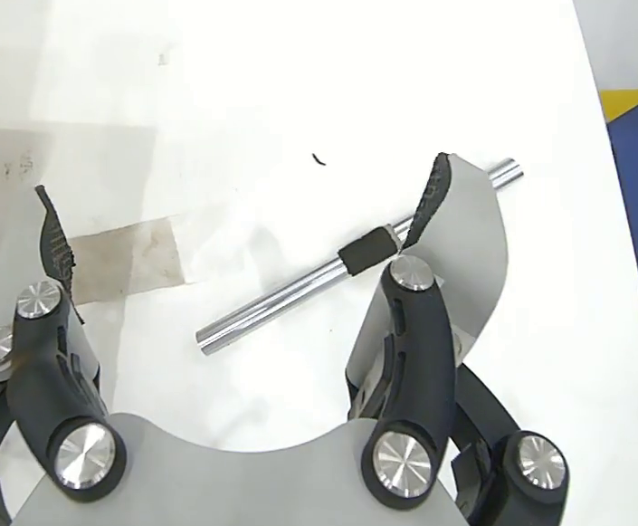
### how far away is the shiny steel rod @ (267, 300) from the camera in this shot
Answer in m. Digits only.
0.282

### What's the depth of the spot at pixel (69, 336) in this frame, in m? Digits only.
0.080

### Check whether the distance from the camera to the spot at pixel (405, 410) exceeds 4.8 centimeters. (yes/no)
yes

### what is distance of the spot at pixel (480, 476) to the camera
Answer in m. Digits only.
0.084

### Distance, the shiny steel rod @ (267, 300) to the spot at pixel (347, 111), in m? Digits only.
0.136

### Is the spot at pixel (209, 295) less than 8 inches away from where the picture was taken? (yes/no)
no

